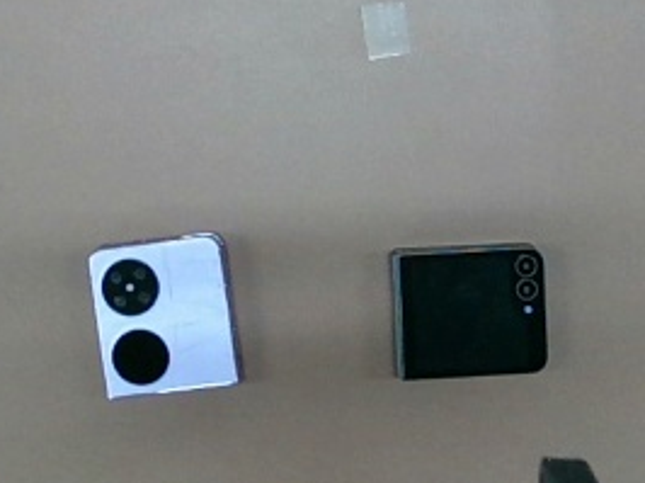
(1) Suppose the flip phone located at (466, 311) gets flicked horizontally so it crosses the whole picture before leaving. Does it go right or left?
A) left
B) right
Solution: A
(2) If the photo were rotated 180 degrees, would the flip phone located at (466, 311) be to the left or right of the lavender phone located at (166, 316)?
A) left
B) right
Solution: A
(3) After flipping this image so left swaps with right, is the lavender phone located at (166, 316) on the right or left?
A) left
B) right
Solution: B
